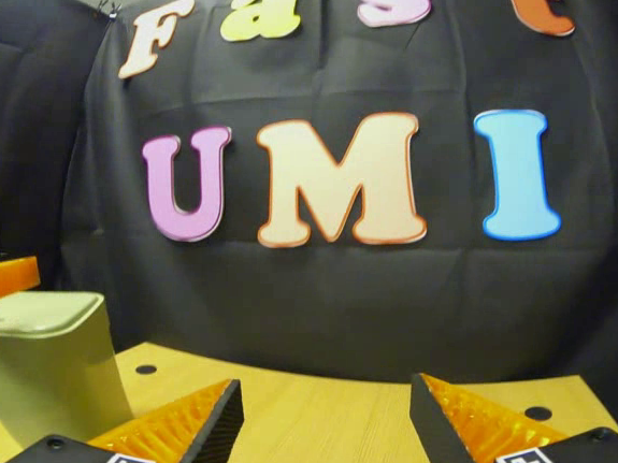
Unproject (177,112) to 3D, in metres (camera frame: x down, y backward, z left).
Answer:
(-0.359, -0.838, 0.342)

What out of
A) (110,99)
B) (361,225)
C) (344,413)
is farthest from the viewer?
(110,99)

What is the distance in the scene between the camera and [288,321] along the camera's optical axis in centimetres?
72.8

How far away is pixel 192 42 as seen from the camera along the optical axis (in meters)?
0.845

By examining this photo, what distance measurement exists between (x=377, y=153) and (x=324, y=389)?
1.749 ft

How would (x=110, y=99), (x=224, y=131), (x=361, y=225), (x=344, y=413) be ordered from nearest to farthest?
(x=344, y=413), (x=361, y=225), (x=224, y=131), (x=110, y=99)

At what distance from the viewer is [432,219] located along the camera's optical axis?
0.634 meters

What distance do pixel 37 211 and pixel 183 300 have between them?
621 mm

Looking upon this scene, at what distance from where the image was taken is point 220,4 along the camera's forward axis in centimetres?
83.2

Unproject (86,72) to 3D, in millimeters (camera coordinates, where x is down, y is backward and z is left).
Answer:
(-681, -990, 818)

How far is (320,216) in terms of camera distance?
27.84 inches

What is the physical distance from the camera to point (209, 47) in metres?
0.837

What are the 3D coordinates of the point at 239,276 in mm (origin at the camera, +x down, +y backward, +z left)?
(111, -766, 154)

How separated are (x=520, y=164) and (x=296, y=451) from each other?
67.8 cm

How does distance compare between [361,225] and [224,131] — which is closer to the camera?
[361,225]

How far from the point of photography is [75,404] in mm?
269

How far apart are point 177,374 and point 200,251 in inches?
12.69

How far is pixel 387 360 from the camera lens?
2.162 ft

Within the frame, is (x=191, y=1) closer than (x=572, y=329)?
No

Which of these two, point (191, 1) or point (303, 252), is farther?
point (191, 1)

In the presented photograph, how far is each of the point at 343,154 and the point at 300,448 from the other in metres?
0.607

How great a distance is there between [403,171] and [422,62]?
0.954ft

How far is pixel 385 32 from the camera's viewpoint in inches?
27.45
